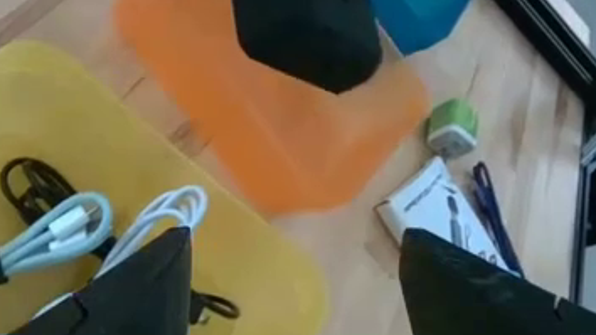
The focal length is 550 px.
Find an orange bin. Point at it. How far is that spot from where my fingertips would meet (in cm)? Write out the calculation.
Where the fingertips would meet: pixel (299, 252), depth ≈ 11.0 cm
Orange bin: pixel (305, 140), depth ≈ 39.0 cm
Forward = object depth - fingertip depth = 39.0 - 11.0 = 28.0 cm
Right of the fingertips ≈ 3.0 cm
Down from the fingertips ≈ -3.1 cm
Straight-line distance = √(forward² + right² + down²) = √(28.0² + 3.0² + (-3.1)²) = 28.3 cm
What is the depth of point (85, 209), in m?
0.25
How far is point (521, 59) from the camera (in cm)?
63.9
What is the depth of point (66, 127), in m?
0.27
